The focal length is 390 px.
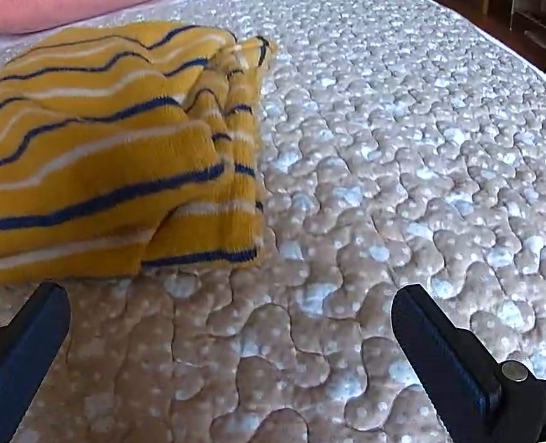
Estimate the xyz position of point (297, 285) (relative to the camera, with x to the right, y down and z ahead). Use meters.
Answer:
(0.010, 0.027, 0.164)

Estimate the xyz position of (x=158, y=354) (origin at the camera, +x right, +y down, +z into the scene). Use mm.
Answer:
(-43, 53, 143)

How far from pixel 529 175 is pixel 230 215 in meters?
0.179

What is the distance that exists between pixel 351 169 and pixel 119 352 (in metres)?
0.149

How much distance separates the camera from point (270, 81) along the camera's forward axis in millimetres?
293

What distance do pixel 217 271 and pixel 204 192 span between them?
4.1cm

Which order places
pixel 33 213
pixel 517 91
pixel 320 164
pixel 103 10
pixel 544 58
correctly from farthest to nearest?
pixel 544 58 > pixel 103 10 > pixel 517 91 > pixel 320 164 > pixel 33 213

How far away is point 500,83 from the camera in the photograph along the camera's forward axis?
27.4 cm

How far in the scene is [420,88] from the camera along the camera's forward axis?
0.887ft

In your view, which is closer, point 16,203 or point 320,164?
point 16,203

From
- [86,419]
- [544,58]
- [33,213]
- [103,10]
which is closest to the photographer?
[86,419]

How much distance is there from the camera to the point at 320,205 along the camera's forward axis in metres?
0.195

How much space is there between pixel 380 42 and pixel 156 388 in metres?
0.337

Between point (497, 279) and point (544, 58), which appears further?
point (544, 58)

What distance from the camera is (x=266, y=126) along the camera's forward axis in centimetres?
24.7

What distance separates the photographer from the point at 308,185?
20.6 cm

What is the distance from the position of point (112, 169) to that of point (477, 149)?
0.207 metres

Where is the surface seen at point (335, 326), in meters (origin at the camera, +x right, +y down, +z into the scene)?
(0.025, 0.041, 0.149)

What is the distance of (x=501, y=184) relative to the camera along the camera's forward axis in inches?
7.75

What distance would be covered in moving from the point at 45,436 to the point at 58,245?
8.2cm

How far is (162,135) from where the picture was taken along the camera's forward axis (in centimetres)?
14.4

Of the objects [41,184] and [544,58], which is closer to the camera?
[41,184]

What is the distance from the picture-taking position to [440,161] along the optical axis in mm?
213
